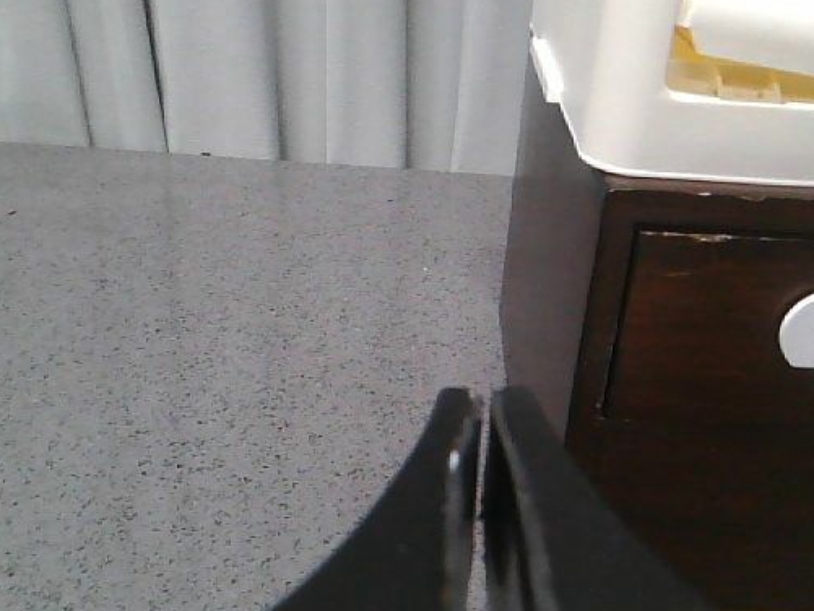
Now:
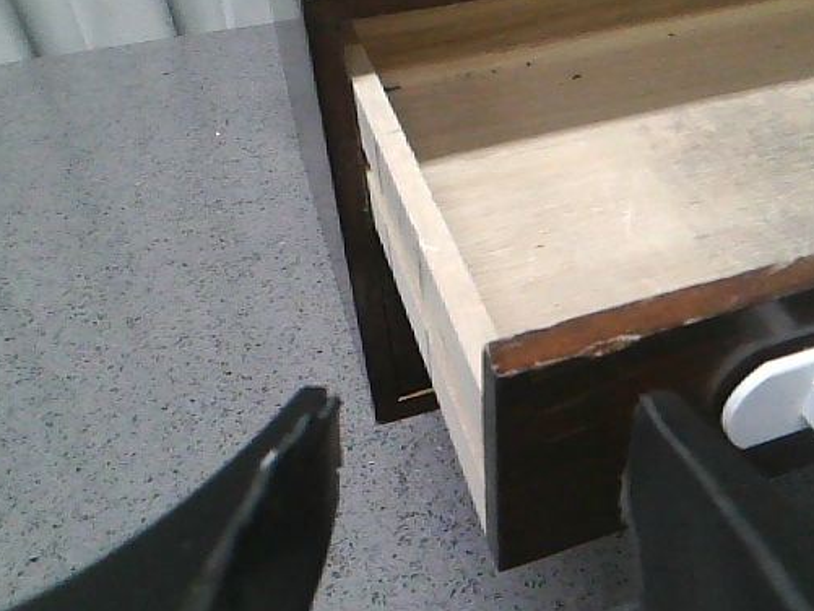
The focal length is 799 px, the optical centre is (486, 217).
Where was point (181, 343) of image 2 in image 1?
[354, 475]
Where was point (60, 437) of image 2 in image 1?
[225, 541]
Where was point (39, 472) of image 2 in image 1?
[198, 572]
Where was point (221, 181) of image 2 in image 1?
[420, 316]
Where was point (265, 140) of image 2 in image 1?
[467, 286]
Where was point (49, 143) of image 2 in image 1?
[277, 241]
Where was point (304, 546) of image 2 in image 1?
on the gripper
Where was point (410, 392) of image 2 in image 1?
hidden
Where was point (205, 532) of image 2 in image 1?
on the gripper
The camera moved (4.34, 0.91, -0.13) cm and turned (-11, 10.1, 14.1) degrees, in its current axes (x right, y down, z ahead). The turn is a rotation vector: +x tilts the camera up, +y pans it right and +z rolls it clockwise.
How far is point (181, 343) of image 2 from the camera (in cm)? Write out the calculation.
Match in image 1: (354, 475)
Lens distortion: small
Without the rotation = (354, 475) rotated by (11, -10.1, -14.1) degrees = (263, 362)
Parallax in x = 263 − 181 = 82 px
Pixels from centre = 263 − 486 = -223 px
Depth = (focal length × move right − pixels from centre × move ahead) / parallax = (799 × 4.34 − (-223) × (-0.13)) / 82 = (3467.66 − 28.99) / 82 = 3438.67 / 82 = 41.9 cm
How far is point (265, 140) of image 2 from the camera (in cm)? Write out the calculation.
Match in image 1: (467, 286)
Lens distortion: small
Without the rotation = (467, 286) rotated by (11, -10.1, -14.1) degrees = (324, 153)
Parallax in x = 324 − 265 = 59 px
Pixels from centre = 324 − 486 = -162 px
Depth = (focal length × move right − pixels from centre × move ahead) / parallax = (799 × 4.34 − (-162) × (-0.13)) / 59 = (3467.66 − 21.06) / 59 = 3446.6 / 59 = 58.4 cm
